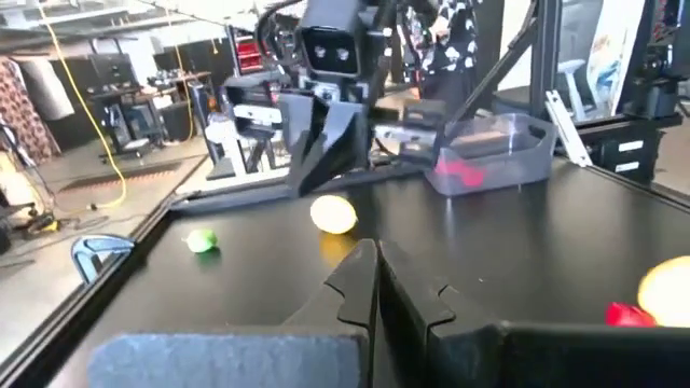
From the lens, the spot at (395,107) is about 275 millimetres away.
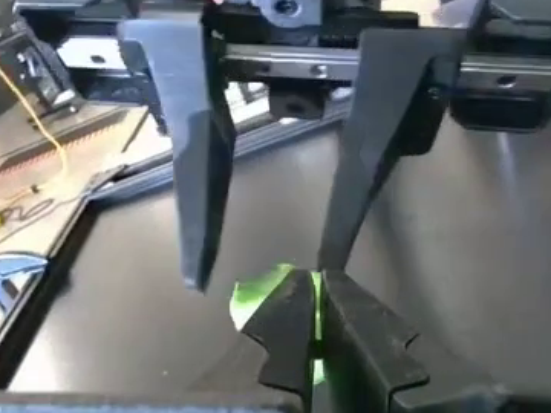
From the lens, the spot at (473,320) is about 288 millimetres away.
